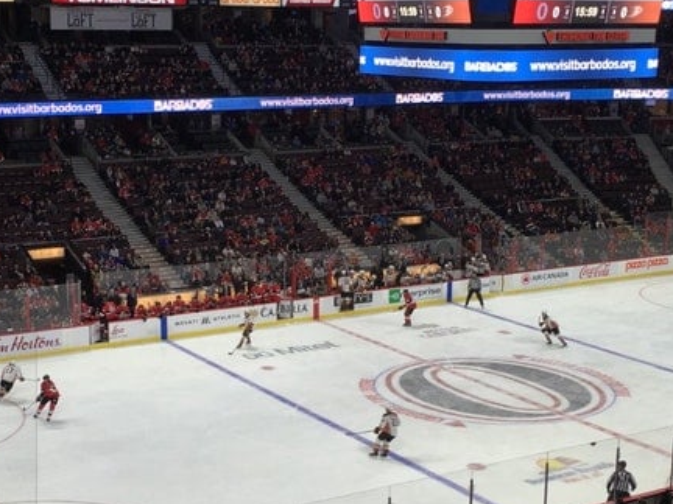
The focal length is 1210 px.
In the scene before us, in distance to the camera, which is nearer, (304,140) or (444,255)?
(444,255)

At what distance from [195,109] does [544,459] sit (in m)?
26.6

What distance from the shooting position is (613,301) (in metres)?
41.3

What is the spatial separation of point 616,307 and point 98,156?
18.9 metres

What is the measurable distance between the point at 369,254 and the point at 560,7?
14.3 metres

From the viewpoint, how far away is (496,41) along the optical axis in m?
28.3

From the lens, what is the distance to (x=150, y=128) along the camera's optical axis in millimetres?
47529

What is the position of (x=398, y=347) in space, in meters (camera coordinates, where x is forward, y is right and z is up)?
(34.45, 1.75, -2.74)

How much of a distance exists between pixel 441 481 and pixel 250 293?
1605cm

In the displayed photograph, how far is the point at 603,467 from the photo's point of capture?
22.6m

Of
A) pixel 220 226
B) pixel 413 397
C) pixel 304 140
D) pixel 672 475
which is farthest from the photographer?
pixel 304 140

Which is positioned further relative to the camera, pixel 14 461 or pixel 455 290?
pixel 455 290

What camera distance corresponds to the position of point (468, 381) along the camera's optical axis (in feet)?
100

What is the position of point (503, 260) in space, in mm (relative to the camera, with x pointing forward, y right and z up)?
(42667, 5862, -318)

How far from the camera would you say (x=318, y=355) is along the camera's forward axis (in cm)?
3338

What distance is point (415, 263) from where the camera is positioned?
41.7 meters

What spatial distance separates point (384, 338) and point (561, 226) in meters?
15.3

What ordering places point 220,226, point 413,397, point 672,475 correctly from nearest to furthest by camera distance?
point 672,475
point 413,397
point 220,226

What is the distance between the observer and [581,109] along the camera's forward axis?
59083 mm

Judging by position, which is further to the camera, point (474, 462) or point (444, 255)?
point (444, 255)

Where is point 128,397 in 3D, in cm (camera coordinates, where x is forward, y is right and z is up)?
(2876, -498, -349)

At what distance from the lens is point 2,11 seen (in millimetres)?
47530

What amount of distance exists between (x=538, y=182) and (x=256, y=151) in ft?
39.2
